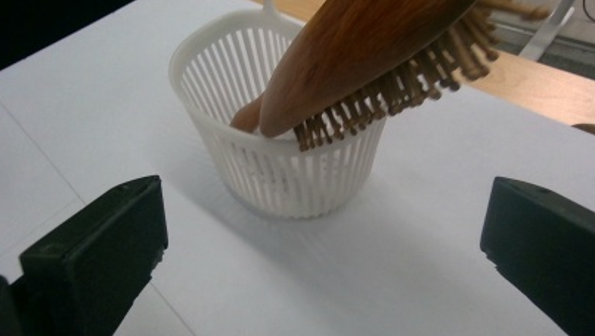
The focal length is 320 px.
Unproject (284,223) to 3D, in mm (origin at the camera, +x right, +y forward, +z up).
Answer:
(-10, 233, -40)

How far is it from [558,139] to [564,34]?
1502 mm

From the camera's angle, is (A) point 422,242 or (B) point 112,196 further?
(A) point 422,242

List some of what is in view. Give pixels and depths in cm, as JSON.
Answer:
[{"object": "small white slatted basket", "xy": [276, 164], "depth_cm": 17.0}, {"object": "wooden hairbrush", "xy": [365, 53], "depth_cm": 8.3}]

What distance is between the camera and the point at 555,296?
7.1 cm

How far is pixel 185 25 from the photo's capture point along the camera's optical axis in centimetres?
40.3

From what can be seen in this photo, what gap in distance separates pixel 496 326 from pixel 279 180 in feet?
0.493

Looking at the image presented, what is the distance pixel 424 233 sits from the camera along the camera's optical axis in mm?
220

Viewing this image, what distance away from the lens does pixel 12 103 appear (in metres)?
0.336

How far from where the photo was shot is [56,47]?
1.297 feet

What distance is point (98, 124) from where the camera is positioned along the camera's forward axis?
0.310m

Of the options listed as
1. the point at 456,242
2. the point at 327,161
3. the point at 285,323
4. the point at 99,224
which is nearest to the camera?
the point at 99,224

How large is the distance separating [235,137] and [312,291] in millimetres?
110

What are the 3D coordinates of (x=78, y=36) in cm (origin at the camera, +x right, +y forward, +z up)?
(-28.1, 40.7, 17.0)

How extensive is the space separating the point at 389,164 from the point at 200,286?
0.166 meters

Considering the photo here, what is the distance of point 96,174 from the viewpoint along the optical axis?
273mm

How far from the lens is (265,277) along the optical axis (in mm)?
210

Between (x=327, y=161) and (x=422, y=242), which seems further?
(x=422, y=242)
